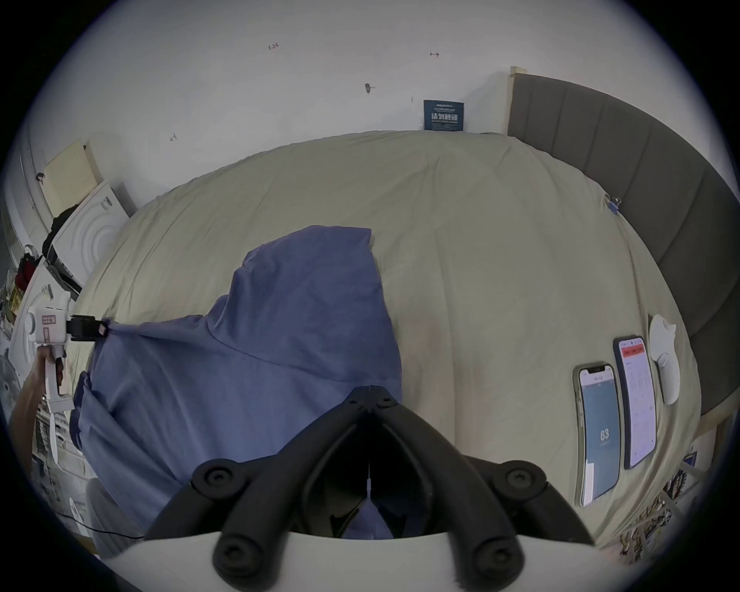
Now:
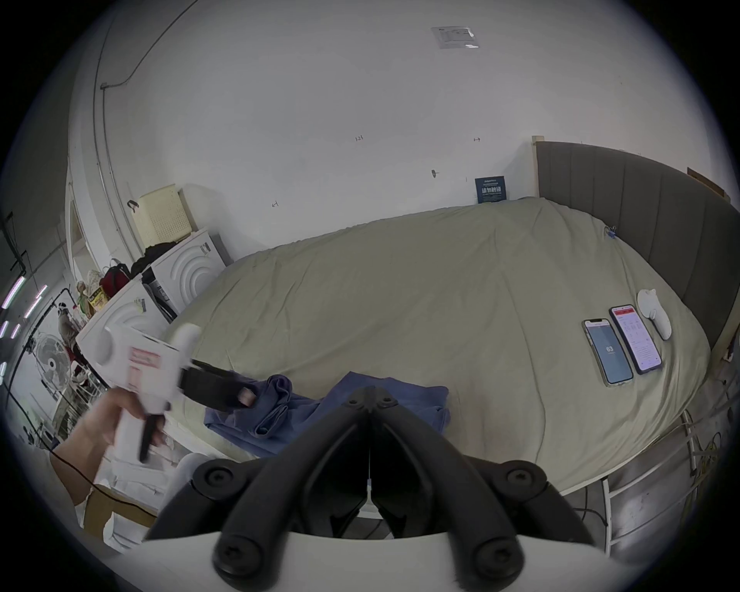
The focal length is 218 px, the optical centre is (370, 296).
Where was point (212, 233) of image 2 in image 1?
[116, 184]
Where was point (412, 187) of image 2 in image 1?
[336, 105]
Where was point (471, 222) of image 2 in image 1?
[405, 148]
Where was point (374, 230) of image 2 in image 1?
[272, 158]
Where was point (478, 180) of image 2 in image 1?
[427, 103]
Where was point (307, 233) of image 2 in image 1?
[208, 168]
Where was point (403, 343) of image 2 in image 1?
[214, 383]
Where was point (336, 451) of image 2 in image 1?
on the gripper
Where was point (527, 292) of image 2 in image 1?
[480, 285]
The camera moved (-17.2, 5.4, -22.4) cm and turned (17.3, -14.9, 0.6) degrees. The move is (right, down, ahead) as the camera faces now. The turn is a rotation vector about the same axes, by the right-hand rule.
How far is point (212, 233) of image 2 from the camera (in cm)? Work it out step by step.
Match in image 1: (116, 184)
Lens distortion: too large to triangulate
Depth by eye ≈ 145.6 cm
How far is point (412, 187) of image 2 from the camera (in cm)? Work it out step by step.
Match in image 1: (336, 105)
Lens distortion: too large to triangulate
Depth by eye ≈ 109.5 cm
